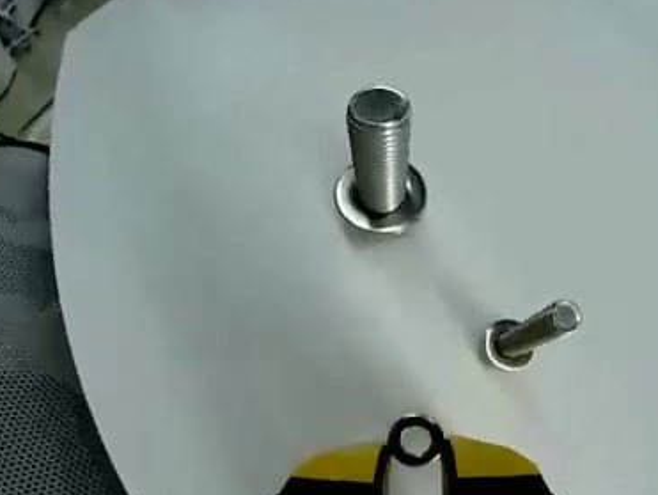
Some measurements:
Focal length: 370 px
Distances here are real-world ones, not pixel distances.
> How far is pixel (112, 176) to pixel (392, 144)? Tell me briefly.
~17.9 centimetres
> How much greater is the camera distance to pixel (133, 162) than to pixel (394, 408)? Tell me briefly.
Roughly 7.2 centimetres.
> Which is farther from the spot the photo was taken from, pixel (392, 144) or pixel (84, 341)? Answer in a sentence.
Pixel (84, 341) lies farther out.
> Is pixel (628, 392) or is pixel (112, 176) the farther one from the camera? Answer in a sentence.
It's pixel (112, 176).
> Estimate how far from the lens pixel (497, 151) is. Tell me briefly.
Close to 16.6 centimetres.
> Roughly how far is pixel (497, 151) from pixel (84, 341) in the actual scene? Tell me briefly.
About 23.1 centimetres, straight-line.
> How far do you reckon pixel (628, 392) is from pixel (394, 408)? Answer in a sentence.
I'd say 10.3 centimetres.
